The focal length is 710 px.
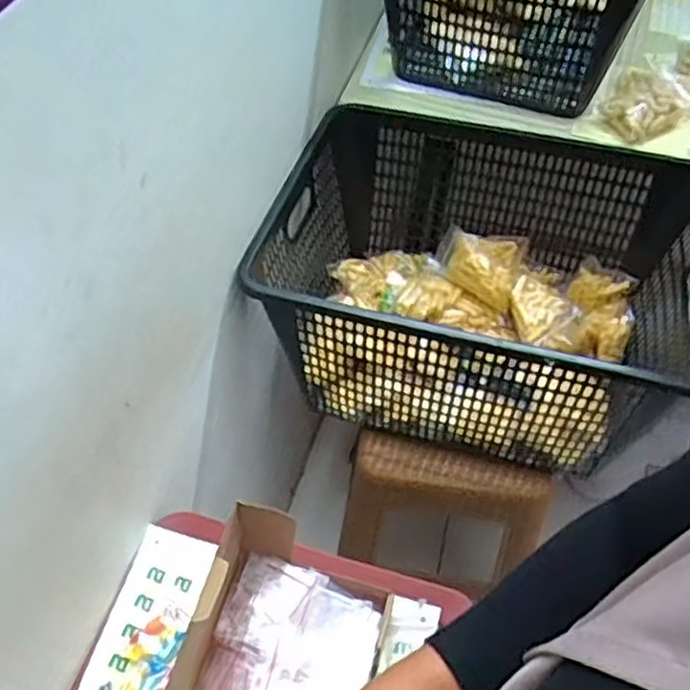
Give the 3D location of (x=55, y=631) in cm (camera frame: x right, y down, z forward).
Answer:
(-25.2, 24.9, 61.9)

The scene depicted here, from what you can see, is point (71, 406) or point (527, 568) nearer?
point (527, 568)

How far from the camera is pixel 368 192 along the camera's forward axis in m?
1.12

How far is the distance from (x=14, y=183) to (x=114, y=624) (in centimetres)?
47.0

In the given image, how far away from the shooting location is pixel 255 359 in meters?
0.95

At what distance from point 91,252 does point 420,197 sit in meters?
0.67

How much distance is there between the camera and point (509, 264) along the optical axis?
3.602 ft

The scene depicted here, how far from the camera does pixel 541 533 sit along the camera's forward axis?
992 mm

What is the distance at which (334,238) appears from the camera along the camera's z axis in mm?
1101

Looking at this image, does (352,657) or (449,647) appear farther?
(352,657)

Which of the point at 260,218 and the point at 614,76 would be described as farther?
the point at 614,76

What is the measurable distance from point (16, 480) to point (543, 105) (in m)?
0.87

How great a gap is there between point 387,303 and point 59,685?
0.66 meters

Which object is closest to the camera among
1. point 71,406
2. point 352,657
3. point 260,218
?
point 71,406

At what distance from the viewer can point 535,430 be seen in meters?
0.89

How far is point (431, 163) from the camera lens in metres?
1.07

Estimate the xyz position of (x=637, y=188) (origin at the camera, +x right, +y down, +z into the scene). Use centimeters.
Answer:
(40.6, -21.6, 98.5)

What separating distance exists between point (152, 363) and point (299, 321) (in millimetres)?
224

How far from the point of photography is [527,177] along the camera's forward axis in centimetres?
103.1

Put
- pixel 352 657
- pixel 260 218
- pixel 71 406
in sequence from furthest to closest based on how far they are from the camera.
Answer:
pixel 260 218, pixel 352 657, pixel 71 406

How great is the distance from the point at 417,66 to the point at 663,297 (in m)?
0.49

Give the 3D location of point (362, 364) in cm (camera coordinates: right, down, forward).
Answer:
(2.2, 2.4, 88.4)

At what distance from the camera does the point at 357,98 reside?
3.361ft
